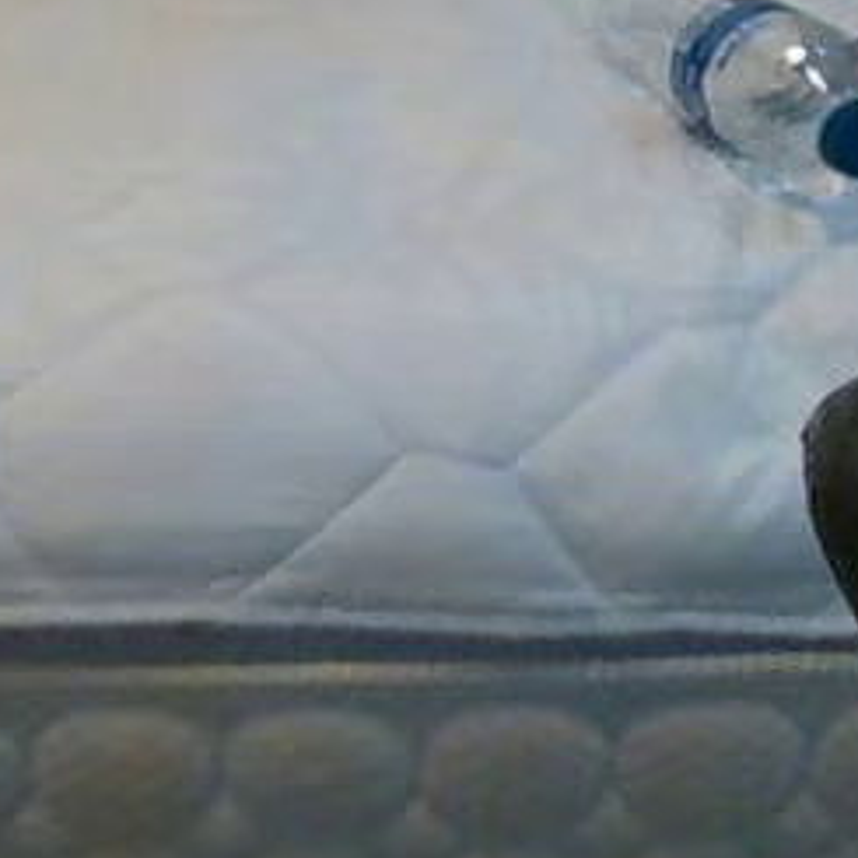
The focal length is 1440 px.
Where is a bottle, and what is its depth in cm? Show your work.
Location: (765, 82)
Edge pixels: (698, 134), (800, 13)
Span in pixels = sqrt((800 - 698)^2 + (134 - 13)^2) = 158 px
Real span ≈ 6.1 cm
Depth = focal length * real span / span in pixels = 1440 * 6.1 / 158 = 55.6 cm
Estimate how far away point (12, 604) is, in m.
0.446
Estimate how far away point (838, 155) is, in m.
0.521
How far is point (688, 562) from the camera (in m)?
0.445
